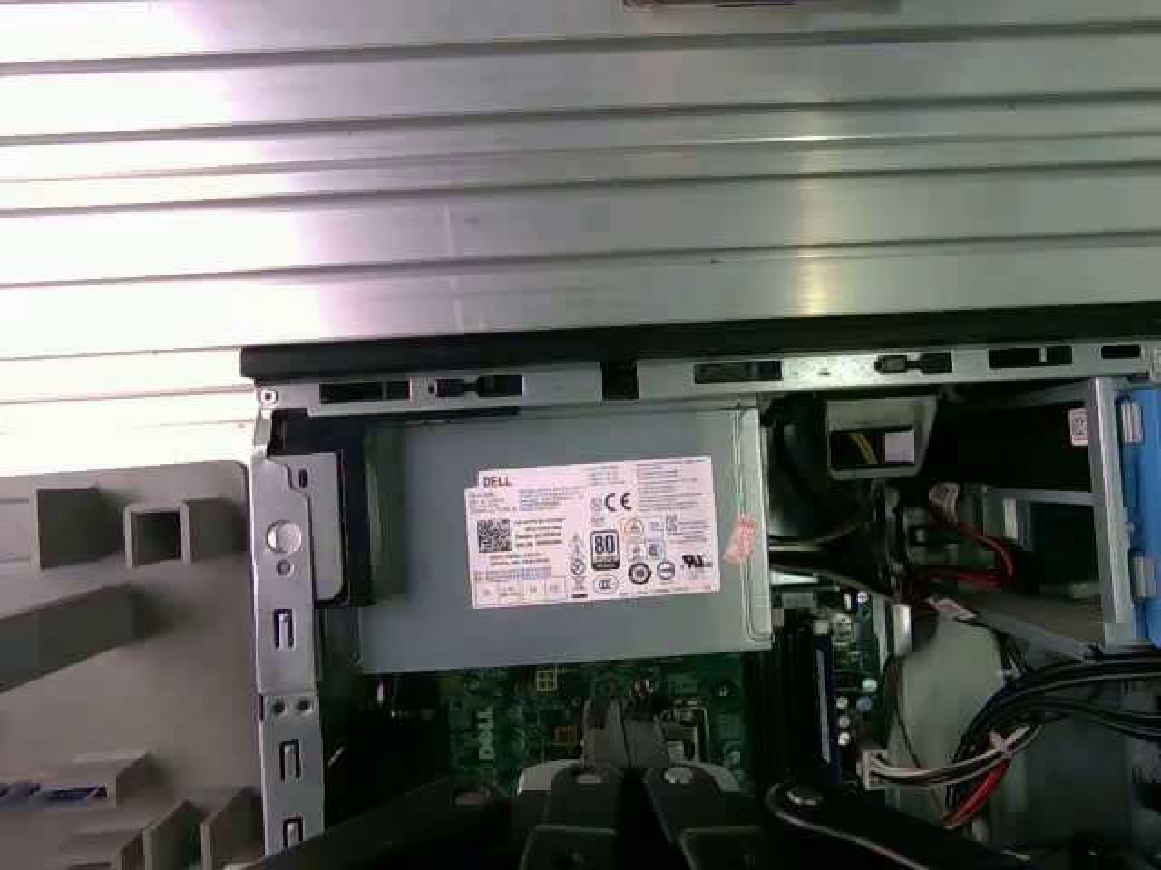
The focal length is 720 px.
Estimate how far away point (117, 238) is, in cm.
37.8
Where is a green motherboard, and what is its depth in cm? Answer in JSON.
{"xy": [546, 696], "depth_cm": 36.2}
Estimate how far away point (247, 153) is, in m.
0.38
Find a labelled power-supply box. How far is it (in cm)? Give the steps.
Position in the image: (565, 546)
Edges: (372, 548), (763, 523)
Size in pixels = sqrt((763 - 372)**2 + (548 - 523)**2) = 392 px
Actual size ~ 12.1 cm
Depth = focal length * actual size / size in pixels = 720 * 12.1 / 392 = 22.2 cm
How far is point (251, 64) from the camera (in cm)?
38.2
